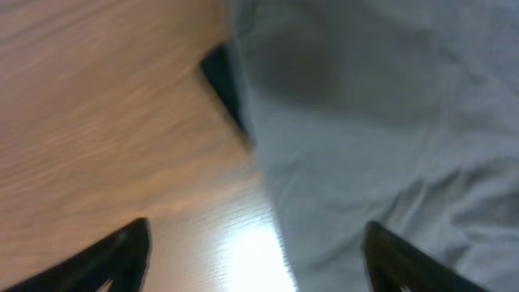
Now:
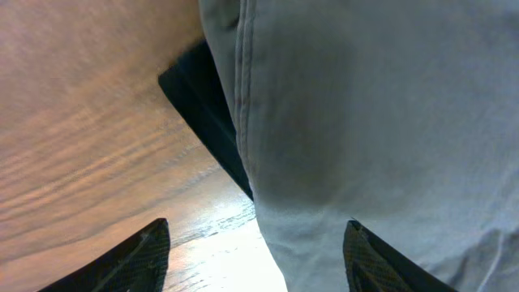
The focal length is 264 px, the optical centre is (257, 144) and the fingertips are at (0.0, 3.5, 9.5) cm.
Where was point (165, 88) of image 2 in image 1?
[205, 69]
